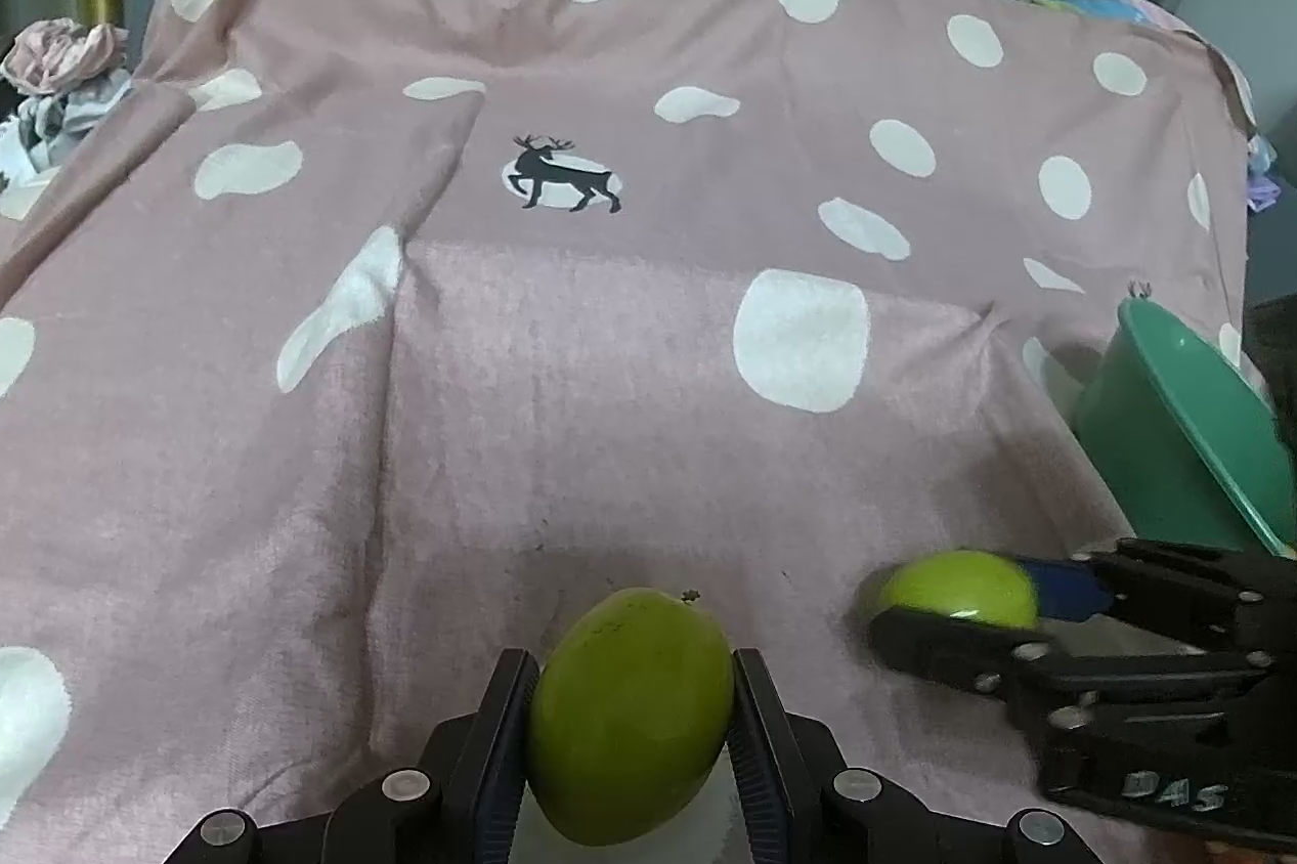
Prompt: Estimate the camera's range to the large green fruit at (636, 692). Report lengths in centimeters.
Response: 9.5

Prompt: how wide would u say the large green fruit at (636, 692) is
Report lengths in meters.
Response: 0.032

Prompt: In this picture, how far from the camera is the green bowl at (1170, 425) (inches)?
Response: 7.6

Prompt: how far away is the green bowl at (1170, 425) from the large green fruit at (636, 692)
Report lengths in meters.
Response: 0.253

